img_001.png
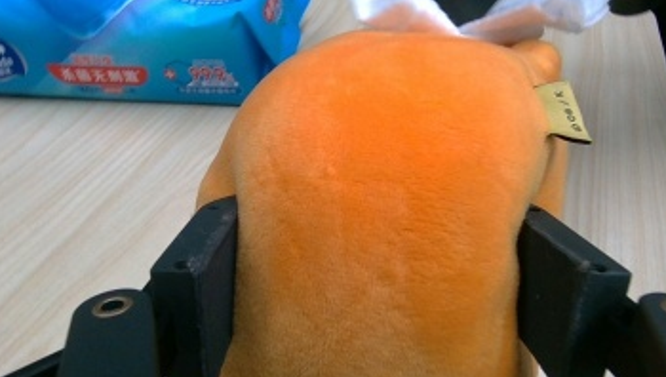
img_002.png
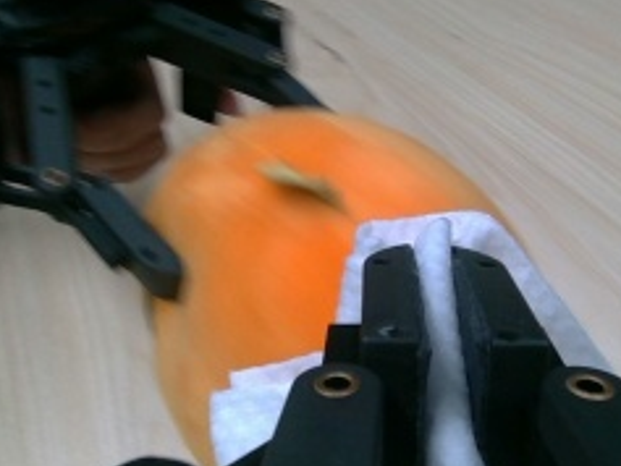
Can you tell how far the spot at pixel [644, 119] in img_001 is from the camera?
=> Roughly 25.7 centimeters.
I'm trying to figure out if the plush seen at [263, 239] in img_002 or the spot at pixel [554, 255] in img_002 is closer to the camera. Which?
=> The plush seen at [263, 239] in img_002.
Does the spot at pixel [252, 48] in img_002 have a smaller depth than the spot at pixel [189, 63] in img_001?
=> Yes.
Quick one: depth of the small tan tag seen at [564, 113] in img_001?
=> Roughly 9.1 centimeters.
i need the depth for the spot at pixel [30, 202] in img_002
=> Roughly 17.6 centimeters.
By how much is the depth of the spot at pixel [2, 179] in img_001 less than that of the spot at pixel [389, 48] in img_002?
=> 18.5 centimeters.
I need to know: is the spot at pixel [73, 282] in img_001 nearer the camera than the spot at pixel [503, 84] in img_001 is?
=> No.
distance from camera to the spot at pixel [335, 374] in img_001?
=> Roughly 7.2 centimeters.
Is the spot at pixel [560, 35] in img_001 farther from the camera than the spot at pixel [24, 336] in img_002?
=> Yes.
